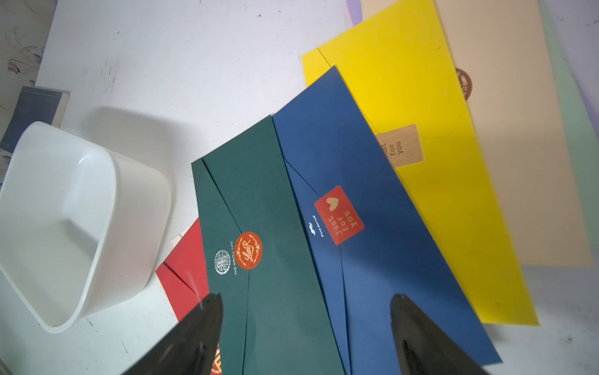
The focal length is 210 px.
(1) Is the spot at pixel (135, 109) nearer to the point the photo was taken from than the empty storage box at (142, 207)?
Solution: No
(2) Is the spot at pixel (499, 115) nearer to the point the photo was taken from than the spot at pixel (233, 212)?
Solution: Yes
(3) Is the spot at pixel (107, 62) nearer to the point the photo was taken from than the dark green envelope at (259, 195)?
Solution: No
